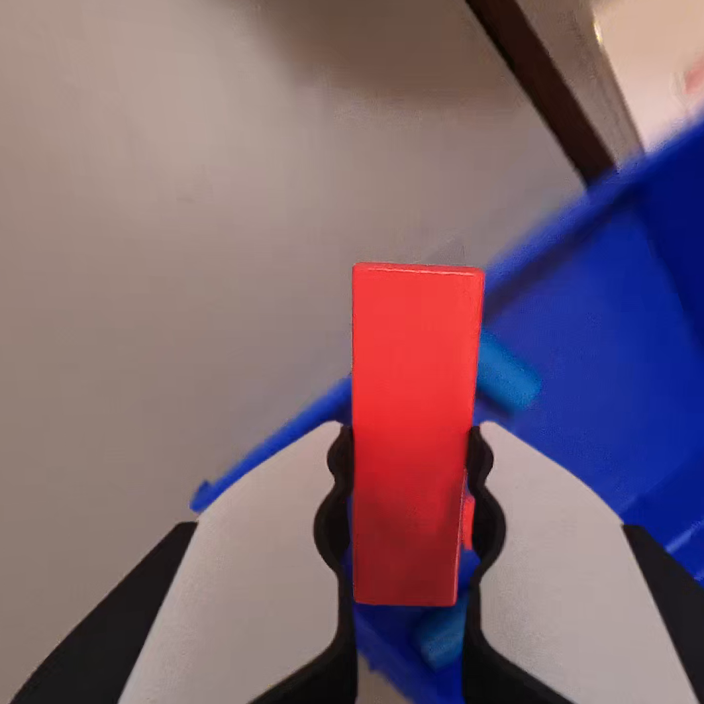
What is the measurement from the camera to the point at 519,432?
0.316 metres

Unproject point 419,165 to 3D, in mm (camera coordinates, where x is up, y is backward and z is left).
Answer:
(93, -303, -38)

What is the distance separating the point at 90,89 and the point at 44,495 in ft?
0.651

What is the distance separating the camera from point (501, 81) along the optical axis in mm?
304

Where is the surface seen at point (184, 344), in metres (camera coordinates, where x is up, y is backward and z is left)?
(0.000, -0.297, 0.085)

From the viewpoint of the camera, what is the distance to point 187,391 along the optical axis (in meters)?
0.299

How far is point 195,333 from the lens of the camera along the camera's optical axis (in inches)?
11.69

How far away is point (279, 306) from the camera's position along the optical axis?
0.300 meters

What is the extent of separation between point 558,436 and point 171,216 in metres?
0.246

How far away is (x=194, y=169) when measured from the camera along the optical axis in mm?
292

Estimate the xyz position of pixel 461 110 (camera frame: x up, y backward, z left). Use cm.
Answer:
(11.9, -30.3, -6.0)

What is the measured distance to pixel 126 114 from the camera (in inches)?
11.34

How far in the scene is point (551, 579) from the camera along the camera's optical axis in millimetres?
74

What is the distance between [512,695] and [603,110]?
0.326 metres

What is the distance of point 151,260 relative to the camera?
0.293 meters
